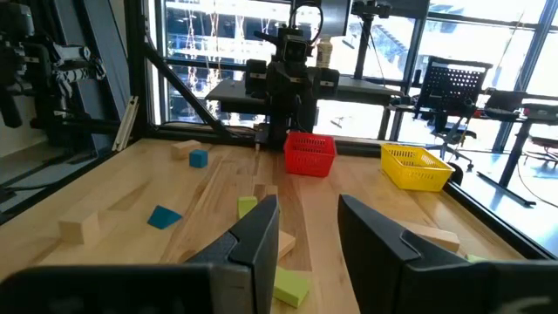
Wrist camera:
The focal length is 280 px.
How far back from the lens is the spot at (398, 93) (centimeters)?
~118.0 cm
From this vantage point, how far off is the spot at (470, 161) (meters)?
~3.320 m
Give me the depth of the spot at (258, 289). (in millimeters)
~68 mm
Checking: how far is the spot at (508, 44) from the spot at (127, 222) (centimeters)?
~448.0 cm
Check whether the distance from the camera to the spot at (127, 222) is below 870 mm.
yes
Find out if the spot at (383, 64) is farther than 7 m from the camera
no
